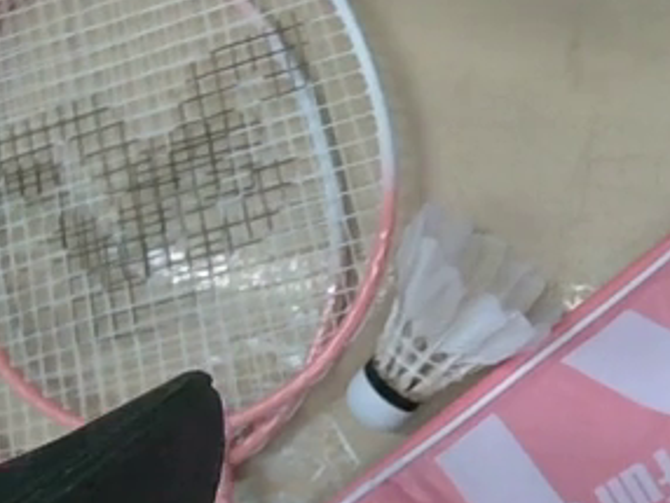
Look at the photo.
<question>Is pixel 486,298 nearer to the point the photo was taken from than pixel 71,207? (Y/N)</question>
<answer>Y.</answer>
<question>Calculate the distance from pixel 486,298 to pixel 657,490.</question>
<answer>0.092 m.</answer>
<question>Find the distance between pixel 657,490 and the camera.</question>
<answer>0.306 m.</answer>
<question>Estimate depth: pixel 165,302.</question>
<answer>0.394 m.</answer>
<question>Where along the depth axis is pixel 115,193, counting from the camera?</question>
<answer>0.405 m.</answer>
